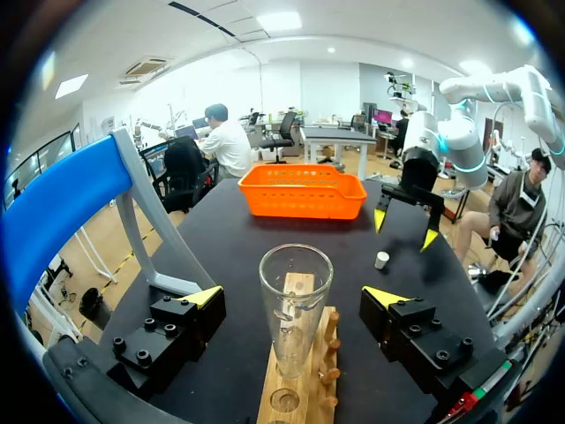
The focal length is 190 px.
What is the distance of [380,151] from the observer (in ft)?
13.453

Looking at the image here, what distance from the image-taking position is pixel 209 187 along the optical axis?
4.305 ft

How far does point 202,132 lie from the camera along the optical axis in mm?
4399

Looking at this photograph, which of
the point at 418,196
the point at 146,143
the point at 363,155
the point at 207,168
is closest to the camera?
the point at 418,196

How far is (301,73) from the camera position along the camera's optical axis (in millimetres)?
3804

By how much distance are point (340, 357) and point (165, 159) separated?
4.644ft

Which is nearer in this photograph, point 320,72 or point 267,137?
point 267,137

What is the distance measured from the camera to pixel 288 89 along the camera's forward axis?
405.9 cm

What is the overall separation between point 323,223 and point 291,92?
4.981 m

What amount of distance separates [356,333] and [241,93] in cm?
564.2

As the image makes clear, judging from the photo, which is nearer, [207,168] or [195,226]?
[195,226]

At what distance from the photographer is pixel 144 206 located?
0.162m

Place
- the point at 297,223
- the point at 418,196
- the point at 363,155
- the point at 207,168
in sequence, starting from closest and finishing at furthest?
the point at 418,196 → the point at 297,223 → the point at 207,168 → the point at 363,155

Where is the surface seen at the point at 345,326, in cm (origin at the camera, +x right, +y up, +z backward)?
(7.5, -14.6, -22.2)

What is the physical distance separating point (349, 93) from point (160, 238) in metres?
5.223

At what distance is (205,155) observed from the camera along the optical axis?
155.6 centimetres

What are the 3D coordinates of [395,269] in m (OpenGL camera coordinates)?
(0.192, -0.090, -0.299)

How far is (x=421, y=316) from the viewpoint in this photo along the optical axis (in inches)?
2.43

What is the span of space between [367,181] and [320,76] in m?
4.853

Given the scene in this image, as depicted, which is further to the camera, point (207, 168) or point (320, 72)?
point (320, 72)

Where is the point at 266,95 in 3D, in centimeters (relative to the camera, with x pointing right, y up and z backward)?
(-67.9, 336.0, -419.8)

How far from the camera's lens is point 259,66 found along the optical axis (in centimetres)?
371.6

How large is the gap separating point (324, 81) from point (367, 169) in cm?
288.3
